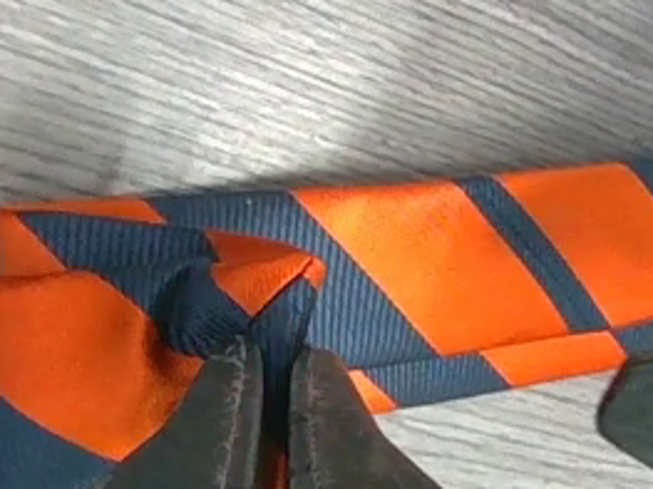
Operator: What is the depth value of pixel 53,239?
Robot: Roughly 6.6 in.
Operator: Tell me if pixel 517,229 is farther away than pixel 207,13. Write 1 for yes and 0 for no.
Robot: 1
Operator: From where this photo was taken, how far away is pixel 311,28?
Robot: Roughly 7.3 in.
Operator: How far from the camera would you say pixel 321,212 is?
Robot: Roughly 7.4 in.
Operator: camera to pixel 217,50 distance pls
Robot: Roughly 7.0 in.
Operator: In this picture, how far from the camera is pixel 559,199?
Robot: Roughly 8.2 in.
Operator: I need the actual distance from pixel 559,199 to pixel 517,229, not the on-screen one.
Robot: Roughly 0.4 in.
